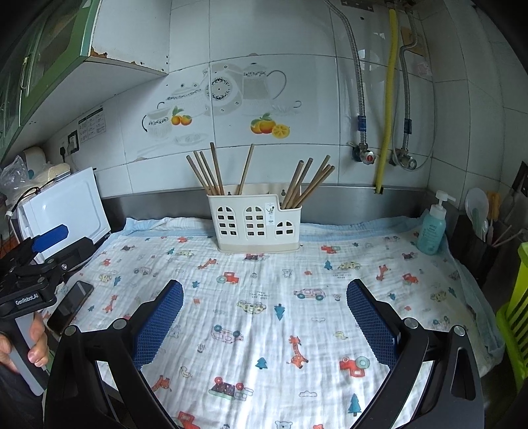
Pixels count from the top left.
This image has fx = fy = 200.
Q: Confirm or deny: the cream plastic utensil holder is wider than 40 centimeters. Write 1 for yes and 0 for no.
A: 0
Q: what depth is the teal soap pump bottle at
Report lengths in centimeters. Tell me briefly.
A: Around 36.8 centimeters.
